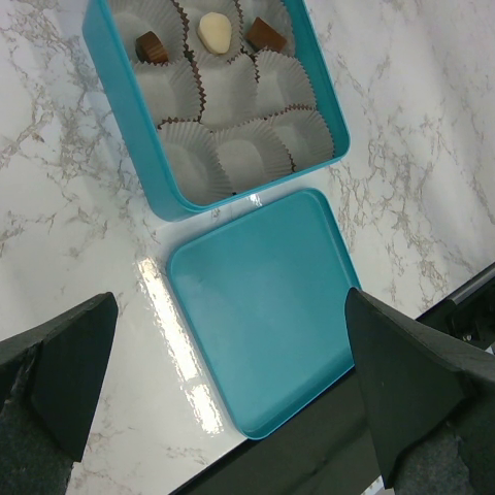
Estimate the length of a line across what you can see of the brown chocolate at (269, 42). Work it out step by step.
Physical size: about 3.4 cm
Opposite edges: (251, 28), (280, 51)
Apparent size = sqrt((280 - 251)^2 + (51 - 28)^2) = 37 px
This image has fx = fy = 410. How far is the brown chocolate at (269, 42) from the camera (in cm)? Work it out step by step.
Depth = focal length * physical size / apparent size = 410 * 3.4 / 37 = 37.7 cm
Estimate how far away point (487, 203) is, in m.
0.570
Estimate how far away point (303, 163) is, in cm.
40.0
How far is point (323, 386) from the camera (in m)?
0.401
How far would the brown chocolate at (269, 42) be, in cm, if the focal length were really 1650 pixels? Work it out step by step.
Depth = focal length * physical size / apparent size = 1650 * 3.4 / 37 = 151.6 cm
